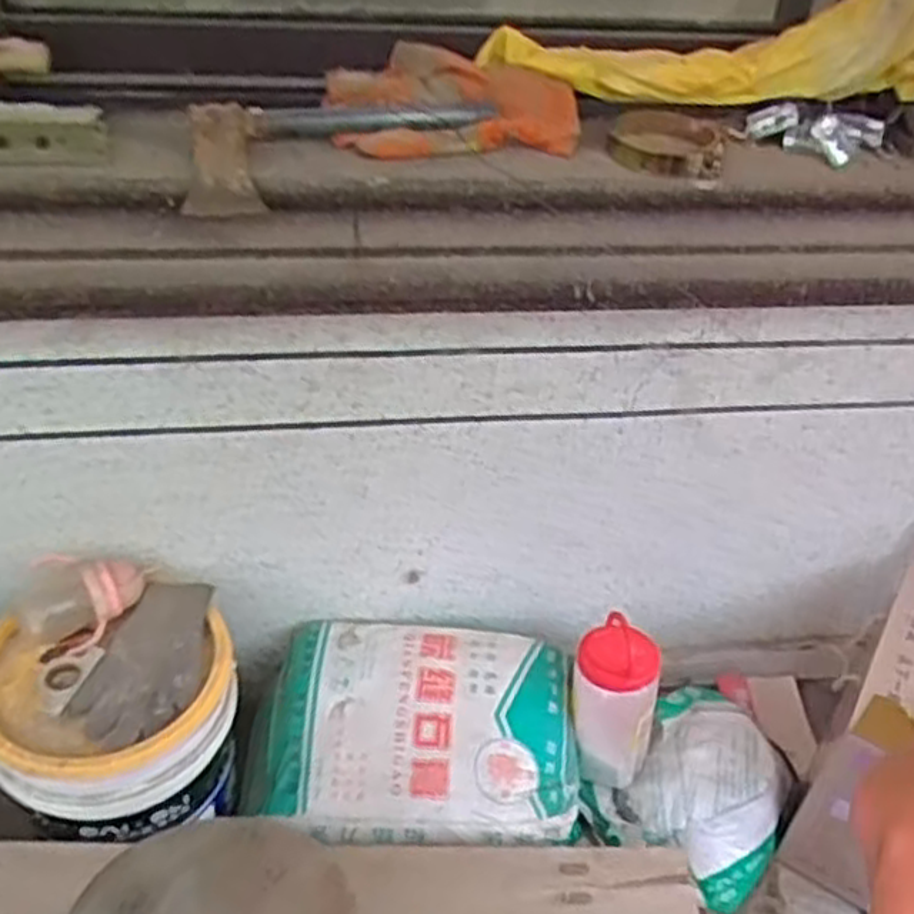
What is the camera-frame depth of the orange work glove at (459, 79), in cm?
93.2
